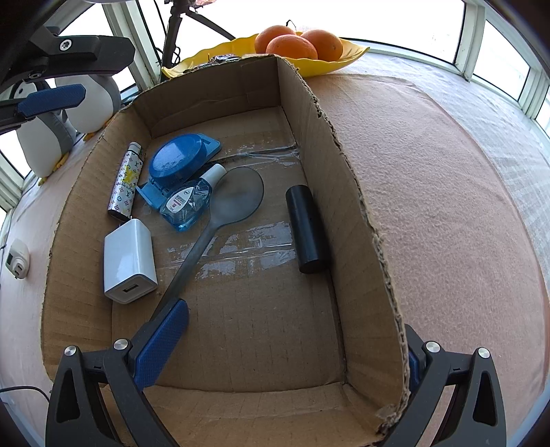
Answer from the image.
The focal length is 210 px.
I need to know if the black cylinder is closer than 20 cm to the camera.
yes
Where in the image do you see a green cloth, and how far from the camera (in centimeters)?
not in this picture
Depth reading at the white charger at pixel <129, 260>, in centimeters? Roughly is fine.
10 cm
Let me check the distance from the round blue lid at pixel <177, 162> to pixel <316, 207>. In centimeters, please. Roughly is fine.
10 cm
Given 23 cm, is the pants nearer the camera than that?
pants not found
